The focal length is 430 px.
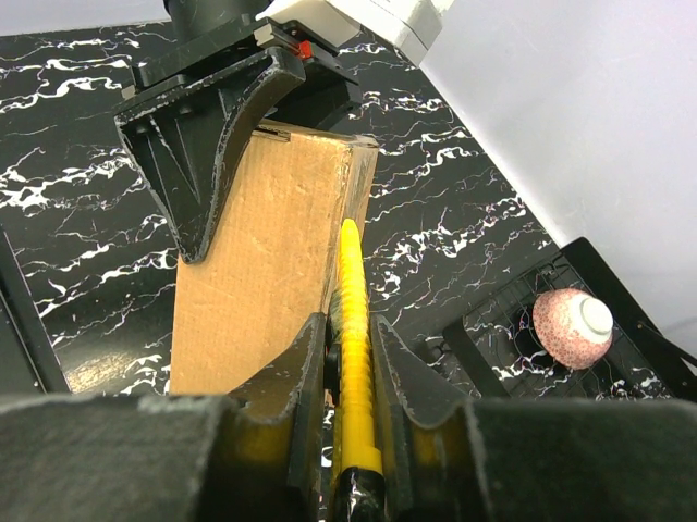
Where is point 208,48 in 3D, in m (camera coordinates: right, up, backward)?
(-0.066, 0.100, -0.195)

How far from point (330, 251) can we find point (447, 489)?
177 mm

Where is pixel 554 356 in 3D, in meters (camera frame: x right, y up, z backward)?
(0.276, -0.124, -0.579)

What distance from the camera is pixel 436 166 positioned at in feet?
2.328

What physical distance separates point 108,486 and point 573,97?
0.736m

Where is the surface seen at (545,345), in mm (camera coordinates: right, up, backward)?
(263, -109, -582)

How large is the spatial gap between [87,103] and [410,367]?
62.8 centimetres

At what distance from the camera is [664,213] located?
0.589m

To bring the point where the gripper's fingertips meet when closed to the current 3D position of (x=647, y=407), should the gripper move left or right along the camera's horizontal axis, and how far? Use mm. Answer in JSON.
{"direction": "right", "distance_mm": 25}

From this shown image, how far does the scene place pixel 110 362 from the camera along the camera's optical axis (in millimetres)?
432

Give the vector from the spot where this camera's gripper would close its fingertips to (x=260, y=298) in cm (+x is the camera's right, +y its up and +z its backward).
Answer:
(-4.8, 0.2, -8.3)

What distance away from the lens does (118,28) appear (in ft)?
2.044

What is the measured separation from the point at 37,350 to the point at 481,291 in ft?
1.785

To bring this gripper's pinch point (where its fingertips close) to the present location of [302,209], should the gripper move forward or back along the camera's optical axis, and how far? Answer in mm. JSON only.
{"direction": "forward", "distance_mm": 61}

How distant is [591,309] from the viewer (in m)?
0.565

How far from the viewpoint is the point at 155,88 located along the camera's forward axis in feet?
0.657

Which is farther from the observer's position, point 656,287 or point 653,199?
point 656,287

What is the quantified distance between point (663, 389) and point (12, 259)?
0.875 meters

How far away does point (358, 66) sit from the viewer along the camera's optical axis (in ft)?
2.494

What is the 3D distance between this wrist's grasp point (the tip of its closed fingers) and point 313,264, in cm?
7.2

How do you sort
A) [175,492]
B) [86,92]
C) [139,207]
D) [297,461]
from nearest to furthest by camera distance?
[175,492]
[297,461]
[139,207]
[86,92]

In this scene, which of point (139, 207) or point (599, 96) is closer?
point (139, 207)

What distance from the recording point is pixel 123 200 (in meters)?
0.511

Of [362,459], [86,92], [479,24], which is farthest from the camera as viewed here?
[479,24]

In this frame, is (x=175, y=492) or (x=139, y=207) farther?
(x=139, y=207)

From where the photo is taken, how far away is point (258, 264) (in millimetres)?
227

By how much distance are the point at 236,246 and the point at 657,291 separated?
0.668 metres
